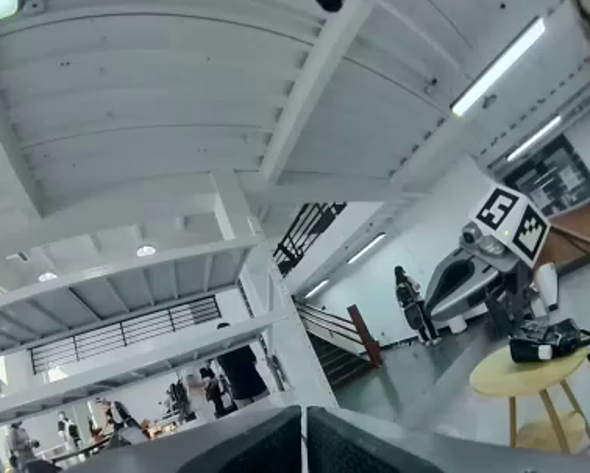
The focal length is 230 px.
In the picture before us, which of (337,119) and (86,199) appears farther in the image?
(337,119)

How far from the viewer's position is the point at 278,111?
5.952 feet

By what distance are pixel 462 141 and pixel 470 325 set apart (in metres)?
3.089

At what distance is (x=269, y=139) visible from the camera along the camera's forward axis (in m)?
2.023

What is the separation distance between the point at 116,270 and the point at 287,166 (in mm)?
1892

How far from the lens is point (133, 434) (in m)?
1.371

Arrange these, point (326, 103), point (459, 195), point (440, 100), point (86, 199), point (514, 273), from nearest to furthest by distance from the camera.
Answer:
point (514, 273) < point (86, 199) < point (326, 103) < point (440, 100) < point (459, 195)

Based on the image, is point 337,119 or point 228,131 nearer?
point 228,131

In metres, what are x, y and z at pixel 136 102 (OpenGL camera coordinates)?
(-0.948, 0.872, -1.269)

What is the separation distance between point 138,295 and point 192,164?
116.5 centimetres

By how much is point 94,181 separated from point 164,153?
0.579m

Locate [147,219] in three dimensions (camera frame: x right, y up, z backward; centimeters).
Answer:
(-117.3, 18.2, -175.3)

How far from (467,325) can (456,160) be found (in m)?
2.900

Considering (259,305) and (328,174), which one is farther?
(328,174)

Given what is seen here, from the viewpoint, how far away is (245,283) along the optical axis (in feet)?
5.330

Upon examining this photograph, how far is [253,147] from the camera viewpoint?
79.91 inches

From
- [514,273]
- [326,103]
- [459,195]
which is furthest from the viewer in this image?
[459,195]

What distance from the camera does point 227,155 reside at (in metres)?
1.977

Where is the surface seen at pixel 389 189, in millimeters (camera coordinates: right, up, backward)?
(1356, 716, -3367)

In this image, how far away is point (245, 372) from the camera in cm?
198.5

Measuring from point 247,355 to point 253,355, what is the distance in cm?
8.4

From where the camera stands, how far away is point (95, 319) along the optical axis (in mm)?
1093

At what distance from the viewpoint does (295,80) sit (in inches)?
63.11
